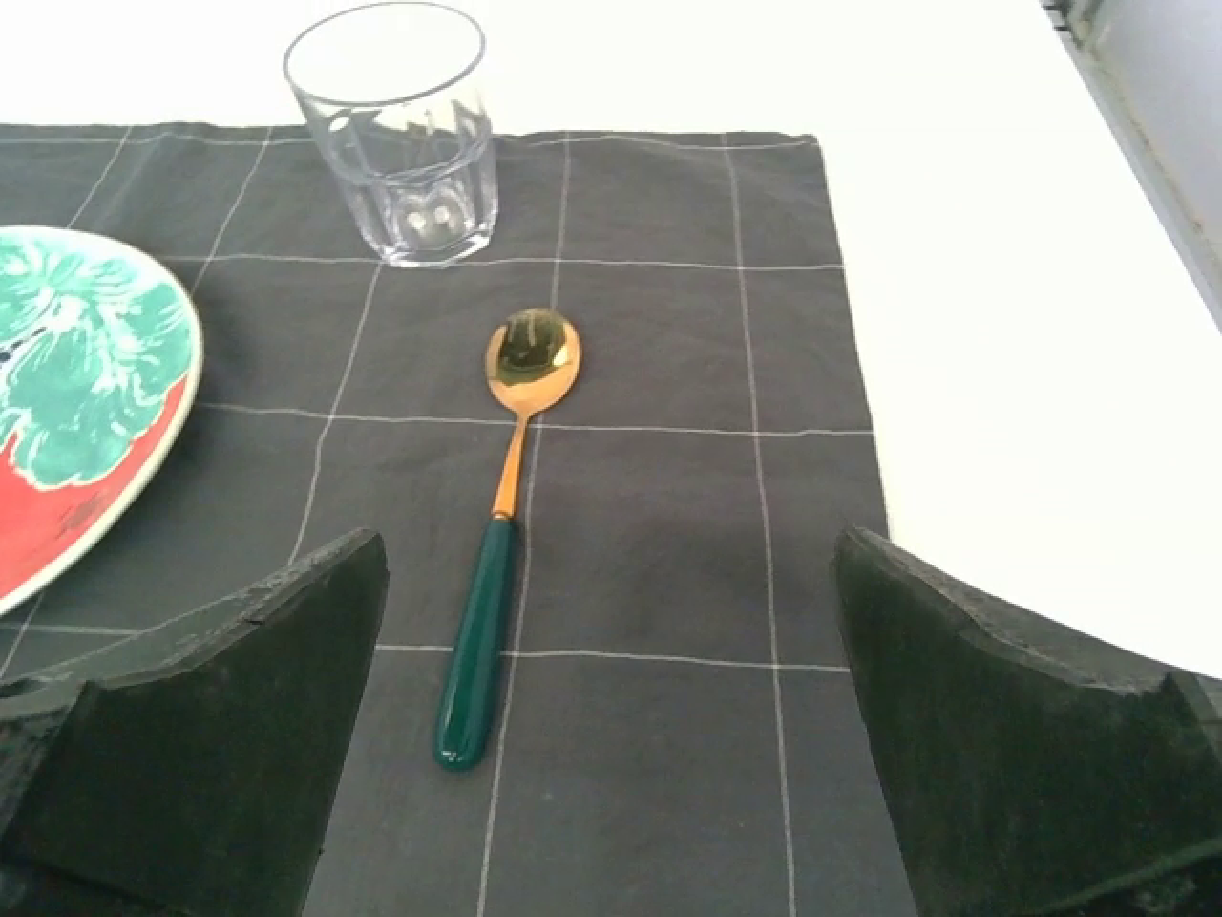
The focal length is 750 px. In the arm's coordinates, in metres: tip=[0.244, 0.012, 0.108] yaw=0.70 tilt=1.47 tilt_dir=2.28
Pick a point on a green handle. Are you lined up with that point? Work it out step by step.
Green handle: at (472, 686)
Where the gripper would land if lowered vertically: (624, 694)
Offset right in the picture ≈ -0.048 m
Offset up in the picture ≈ 0.001 m
Picture right, in the arm's axes = (cos(yaw), sin(yaw)) = (cos(0.70), sin(0.70)) = (0.765, 0.644)
Picture up, in the arm's axes = (-sin(yaw), cos(yaw)) = (-0.644, 0.765)
Move = offset right × picture right + offset up × picture up = -0.048 × (0.765, 0.644) + 0.001 × (-0.644, 0.765) = (-0.037, -0.030) m
Goal = tip + move = (0.244, 0.012) + (-0.037, -0.030) = (0.207, -0.018) m
Length of the move = √((-0.037)² + (-0.030)²) = 0.048 m
Lined up (within 0.02 m)? 0.048 ≥ 0.02, so no
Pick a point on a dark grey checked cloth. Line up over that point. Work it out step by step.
Dark grey checked cloth: at (676, 768)
Where the gripper would land if lowered vertically: (624, 694)
Offset right in the picture ≈ 0.016 m
Offset up in the picture ≈ -0.023 m
Picture right, in the arm's axes = (cos(yaw), sin(yaw)) = (cos(0.70), sin(0.70)) = (0.765, 0.644)
Picture up, in the arm's axes = (-sin(yaw), cos(yaw)) = (-0.644, 0.765)
Move = offset right × picture right + offset up × picture up = 0.016 × (0.765, 0.644) + (-0.023) × (-0.644, 0.765) = (0.027, -0.007) m
Goal = tip + move = (0.244, 0.012) + (0.027, -0.007) = (0.271, 0.005) m
Length of the move = √(0.027² + (-0.007)²) = 0.028 m
Lined up before moving (within 0.02 m)? 0.028 ≥ 0.02, so no
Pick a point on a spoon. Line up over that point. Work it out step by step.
Spoon: at (531, 362)
Where the gripper would land if lowered vertically: (624, 694)
Offset right in the picture ≈ -0.035 m
Offset up in the picture ≈ 0.129 m
Picture right, in the arm's axes = (cos(yaw), sin(yaw)) = (cos(0.70), sin(0.70)) = (0.765, 0.644)
Picture up, in the arm's axes = (-sin(yaw), cos(yaw)) = (-0.644, 0.765)
Move = offset right × picture right + offset up × picture up = -0.035 × (0.765, 0.644) + 0.129 × (-0.644, 0.765) = (-0.110, 0.076) m
Goal = tip + move = (0.244, 0.012) + (-0.110, 0.076) = (0.134, 0.088) m
Length of the move = √((-0.110)² + 0.076²) = 0.134 m
Lined up before moving (within 0.02 m)? 0.134 ≥ 0.02, so no
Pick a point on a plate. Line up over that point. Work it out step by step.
Plate: at (100, 325)
Where the gripper would land if lowered vertically: (624, 694)
Offset right in the picture ≈ -0.226 m
Offset up in the picture ≈ 0.158 m
Picture right, in the arm's axes = (cos(yaw), sin(yaw)) = (cos(0.70), sin(0.70)) = (0.765, 0.644)
Picture up, in the arm's axes = (-sin(yaw), cos(yaw)) = (-0.644, 0.765)
Move = offset right × picture right + offset up × picture up = -0.226 × (0.765, 0.644) + 0.158 × (-0.644, 0.765) = (-0.275, -0.025) m
Goal = tip + move = (0.244, 0.012) + (-0.275, -0.025) = (-0.031, -0.013) m
Length of the move = √((-0.275)² + (-0.025)²) = 0.276 m
Lined up before moving (within 0.02 m)? 0.276 ≥ 0.02, so no
